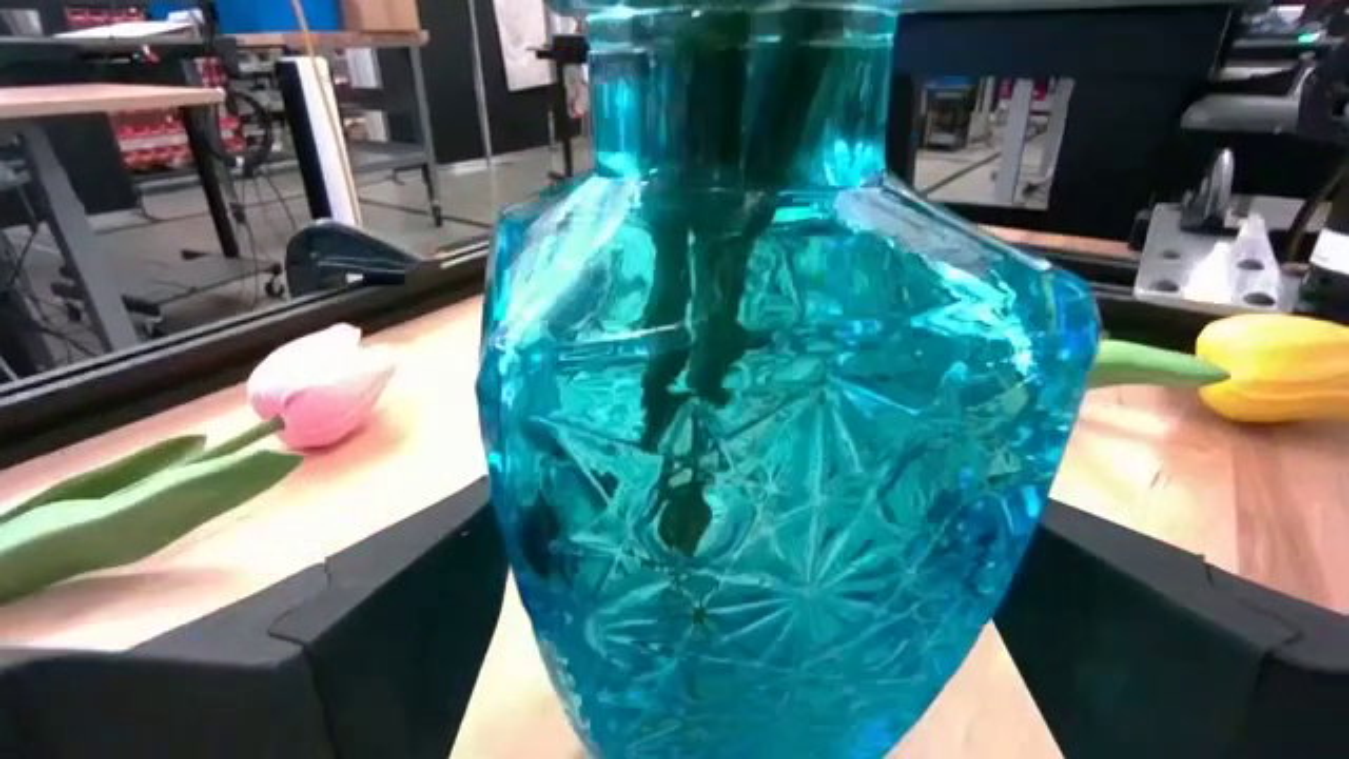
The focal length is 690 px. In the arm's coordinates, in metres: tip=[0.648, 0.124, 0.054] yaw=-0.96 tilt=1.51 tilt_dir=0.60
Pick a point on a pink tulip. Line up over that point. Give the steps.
Pink tulip: at (317, 391)
Spot straight below the gripper: (730, 722)
Offset right in the picture ~ -0.122 m
Offset up in the picture ~ 0.099 m
Picture right, in the arm's axes = (cos(yaw), sin(yaw)) = (cos(-0.96), sin(-0.96)) = (0.574, -0.819)
Picture up, in the arm's axes = (-sin(yaw), cos(yaw)) = (0.819, 0.574)
Move = offset right * picture right + offset up * picture up = -0.122 * (0.574, -0.819) + 0.099 * (0.819, 0.574) = (0.011, 0.157) m
New position = tip + move = (0.648, 0.124) + (0.011, 0.157) = (0.659, 0.281) m
Distance to move = sqrt(0.011**2 + 0.157**2) = 0.157 m
Lined up to begin with (within 0.02 m)? 0.157 >= 0.02, so no
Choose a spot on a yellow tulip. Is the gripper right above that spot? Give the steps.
Yellow tulip: at (1276, 363)
Spot straight below the gripper: (730, 722)
Offset right in the picture ~ 0.176 m
Offset up in the picture ~ 0.103 m
Picture right, in the arm's axes = (cos(yaw), sin(yaw)) = (cos(-0.96), sin(-0.96)) = (0.574, -0.819)
Picture up, in the arm's axes = (-sin(yaw), cos(yaw)) = (0.819, 0.574)
Move = offset right * picture right + offset up * picture up = 0.176 * (0.574, -0.819) + 0.103 * (0.819, 0.574) = (0.185, -0.085) m
New position = tip + move = (0.648, 0.124) + (0.185, -0.085) = (0.833, 0.039) m
Distance to move = sqrt(0.185**2 + (-0.085)**2) = 0.204 m
Lined up (within 0.02 m)? 0.204 >= 0.02, so no
